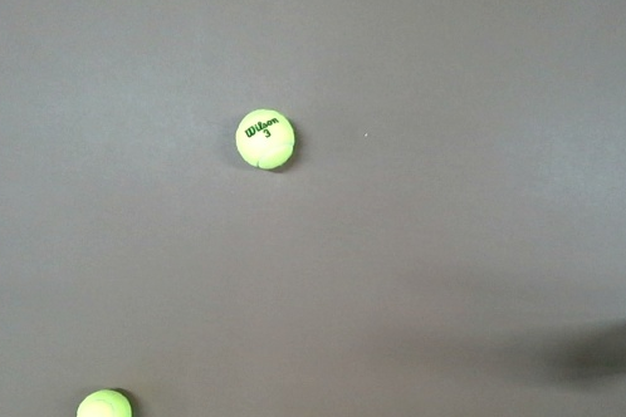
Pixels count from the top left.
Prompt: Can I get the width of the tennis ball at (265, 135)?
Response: about 6.8 cm

